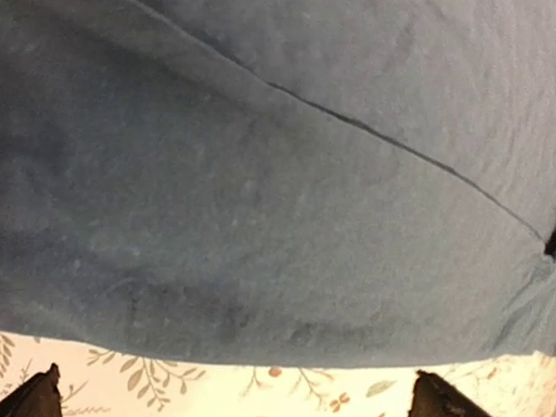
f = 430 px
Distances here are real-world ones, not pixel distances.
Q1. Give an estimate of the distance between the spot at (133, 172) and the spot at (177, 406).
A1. 10.6 cm.

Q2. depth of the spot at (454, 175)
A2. 21.9 cm.

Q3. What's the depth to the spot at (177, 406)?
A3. 16.9 cm.

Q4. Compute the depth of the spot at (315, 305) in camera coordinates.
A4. 18.8 cm.

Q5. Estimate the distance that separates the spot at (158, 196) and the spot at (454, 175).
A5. 15.9 cm.

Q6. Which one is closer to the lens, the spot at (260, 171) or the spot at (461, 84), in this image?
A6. The spot at (260, 171).

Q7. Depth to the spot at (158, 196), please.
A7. 13.6 cm.

